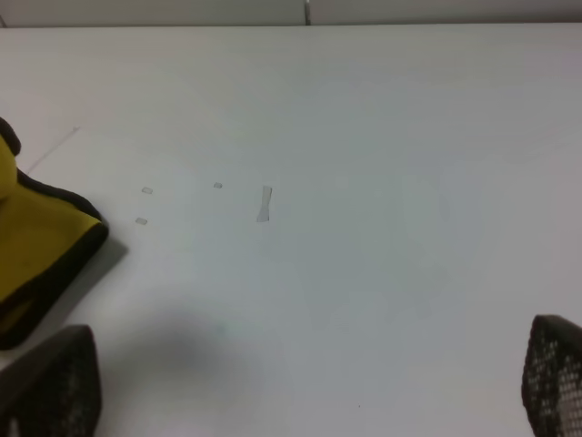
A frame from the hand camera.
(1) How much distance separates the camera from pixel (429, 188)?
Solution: 47.1 cm
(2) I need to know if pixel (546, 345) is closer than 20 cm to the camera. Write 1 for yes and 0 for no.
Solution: 1
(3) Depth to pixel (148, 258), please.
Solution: 44.6 cm
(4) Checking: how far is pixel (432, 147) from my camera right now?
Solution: 50.3 cm
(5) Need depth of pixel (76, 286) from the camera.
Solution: 43.2 cm
